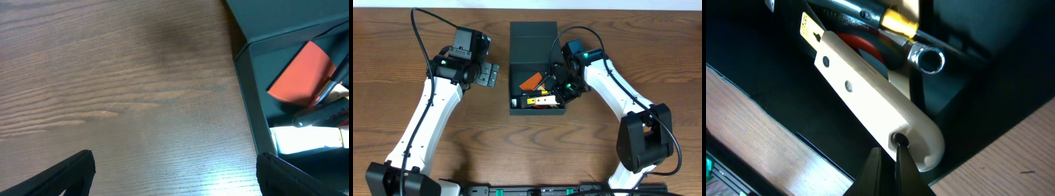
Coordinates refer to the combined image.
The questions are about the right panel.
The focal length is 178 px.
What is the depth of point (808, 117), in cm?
12.8
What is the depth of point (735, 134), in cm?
28.1
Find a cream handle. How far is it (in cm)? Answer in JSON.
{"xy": [869, 93], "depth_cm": 9.6}
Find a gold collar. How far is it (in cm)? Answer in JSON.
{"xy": [896, 21], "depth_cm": 11.2}
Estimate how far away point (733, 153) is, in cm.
30.5
